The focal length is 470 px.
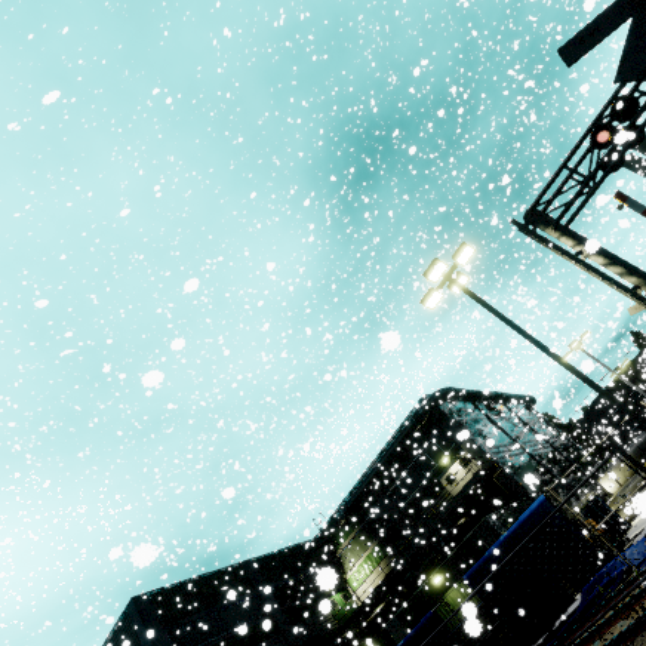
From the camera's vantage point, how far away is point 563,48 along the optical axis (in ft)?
17.3

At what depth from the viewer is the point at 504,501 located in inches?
1153

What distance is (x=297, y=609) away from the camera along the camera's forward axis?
31.5 m

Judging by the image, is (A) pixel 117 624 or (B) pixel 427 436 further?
(B) pixel 427 436

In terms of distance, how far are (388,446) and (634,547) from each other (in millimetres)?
21461

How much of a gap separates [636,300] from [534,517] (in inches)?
275

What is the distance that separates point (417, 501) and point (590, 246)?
33266 millimetres

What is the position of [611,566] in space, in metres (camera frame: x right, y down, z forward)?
(8.92, 7.54, 13.27)

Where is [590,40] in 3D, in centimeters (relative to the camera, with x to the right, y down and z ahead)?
(280, -289, 511)

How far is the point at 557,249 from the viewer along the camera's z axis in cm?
1383

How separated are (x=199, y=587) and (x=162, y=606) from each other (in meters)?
2.80

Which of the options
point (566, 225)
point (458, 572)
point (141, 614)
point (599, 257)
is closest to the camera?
point (599, 257)

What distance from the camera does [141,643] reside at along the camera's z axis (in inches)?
1000

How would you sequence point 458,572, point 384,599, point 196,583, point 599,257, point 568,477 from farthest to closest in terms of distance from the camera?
point 568,477 → point 384,599 → point 196,583 → point 458,572 → point 599,257

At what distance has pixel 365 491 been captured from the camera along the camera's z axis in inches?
1360

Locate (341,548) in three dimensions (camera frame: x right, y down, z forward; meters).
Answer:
(1.59, 18.23, 36.12)

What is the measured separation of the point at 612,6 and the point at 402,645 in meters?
17.9

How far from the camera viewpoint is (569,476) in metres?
36.2

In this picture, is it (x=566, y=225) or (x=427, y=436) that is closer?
(x=566, y=225)

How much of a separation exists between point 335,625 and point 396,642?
9516mm

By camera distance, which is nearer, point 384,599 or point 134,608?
point 134,608

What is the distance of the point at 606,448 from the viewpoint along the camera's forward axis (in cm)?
6275

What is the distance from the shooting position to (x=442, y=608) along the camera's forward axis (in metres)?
22.9
